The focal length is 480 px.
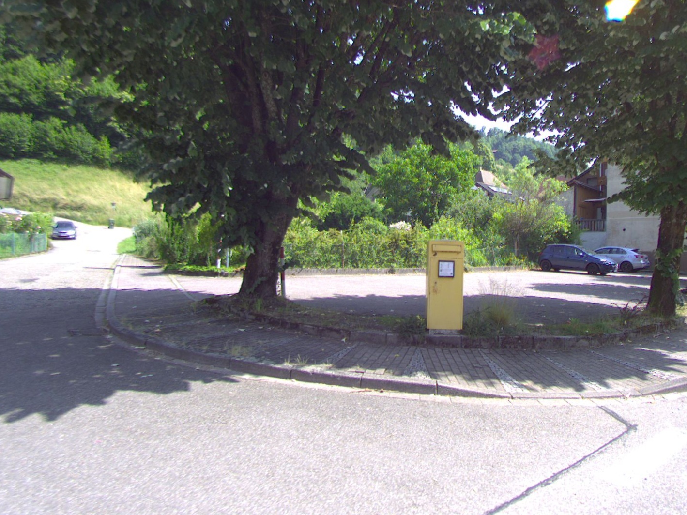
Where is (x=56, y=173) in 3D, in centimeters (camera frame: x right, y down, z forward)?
(-3904, -1118, 6946)

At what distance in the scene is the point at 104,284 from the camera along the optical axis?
1305 cm

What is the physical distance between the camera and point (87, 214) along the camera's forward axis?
194 ft

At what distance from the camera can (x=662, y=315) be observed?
27.5ft

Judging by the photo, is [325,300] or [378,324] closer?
[378,324]

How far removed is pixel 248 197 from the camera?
7.61 metres

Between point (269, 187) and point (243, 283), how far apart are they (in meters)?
1.68

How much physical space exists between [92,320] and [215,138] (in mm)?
3493

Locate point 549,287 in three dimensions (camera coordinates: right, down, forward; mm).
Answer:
(6627, 941, 14980)

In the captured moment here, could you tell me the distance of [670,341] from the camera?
7124mm

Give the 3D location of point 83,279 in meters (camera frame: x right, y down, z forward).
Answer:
(-7.28, 0.58, 14.25)

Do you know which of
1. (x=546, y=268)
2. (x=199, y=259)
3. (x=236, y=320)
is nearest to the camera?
(x=236, y=320)

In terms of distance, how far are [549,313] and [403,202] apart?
36766mm

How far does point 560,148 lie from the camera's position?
10.1m

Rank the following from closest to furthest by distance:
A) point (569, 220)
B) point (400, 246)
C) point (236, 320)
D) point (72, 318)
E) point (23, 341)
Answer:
point (23, 341)
point (236, 320)
point (72, 318)
point (400, 246)
point (569, 220)

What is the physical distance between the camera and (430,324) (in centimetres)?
659

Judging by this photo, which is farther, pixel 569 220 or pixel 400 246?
pixel 569 220

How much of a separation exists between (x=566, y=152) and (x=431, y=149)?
348 cm

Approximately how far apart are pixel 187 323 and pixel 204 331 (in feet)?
2.43

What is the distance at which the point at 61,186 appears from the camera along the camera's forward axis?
6555cm

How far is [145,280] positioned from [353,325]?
887 cm

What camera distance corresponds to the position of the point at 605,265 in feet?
75.5
